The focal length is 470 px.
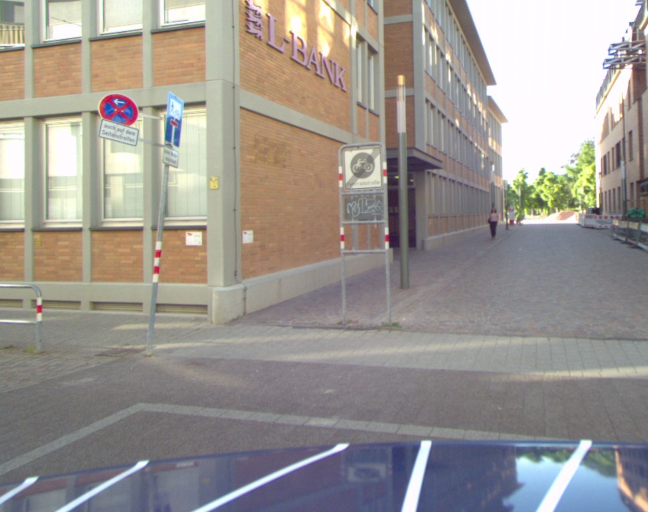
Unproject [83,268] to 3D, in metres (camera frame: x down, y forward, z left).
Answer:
(0.14, 9.05, 3.84)

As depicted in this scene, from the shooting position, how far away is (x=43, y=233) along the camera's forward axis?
31.1ft

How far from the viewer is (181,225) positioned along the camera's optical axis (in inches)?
328

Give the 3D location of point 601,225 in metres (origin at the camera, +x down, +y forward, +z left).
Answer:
(-2.13, 31.77, -20.77)

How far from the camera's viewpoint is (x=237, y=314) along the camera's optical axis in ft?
25.9

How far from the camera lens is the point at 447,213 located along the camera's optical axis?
78.0ft

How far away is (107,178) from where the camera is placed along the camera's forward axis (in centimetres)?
893

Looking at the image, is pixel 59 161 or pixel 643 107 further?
pixel 643 107

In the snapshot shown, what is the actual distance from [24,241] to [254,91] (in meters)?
4.76

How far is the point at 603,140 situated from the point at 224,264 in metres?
49.0

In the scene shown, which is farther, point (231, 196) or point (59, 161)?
point (59, 161)

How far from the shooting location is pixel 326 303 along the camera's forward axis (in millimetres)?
9619

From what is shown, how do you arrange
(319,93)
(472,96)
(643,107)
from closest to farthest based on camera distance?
(319,93)
(643,107)
(472,96)

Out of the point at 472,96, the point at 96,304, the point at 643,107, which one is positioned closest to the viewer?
the point at 96,304

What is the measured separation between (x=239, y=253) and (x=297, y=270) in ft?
6.47

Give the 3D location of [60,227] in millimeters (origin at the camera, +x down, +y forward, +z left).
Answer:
(-552, 9374, 4352)

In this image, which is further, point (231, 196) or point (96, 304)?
point (96, 304)

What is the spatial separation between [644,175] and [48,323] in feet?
103

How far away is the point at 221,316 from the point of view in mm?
7706

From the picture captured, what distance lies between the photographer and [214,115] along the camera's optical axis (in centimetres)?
758

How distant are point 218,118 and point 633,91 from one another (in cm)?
3216

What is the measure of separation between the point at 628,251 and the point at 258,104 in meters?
14.8

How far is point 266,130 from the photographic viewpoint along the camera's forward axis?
8949 mm
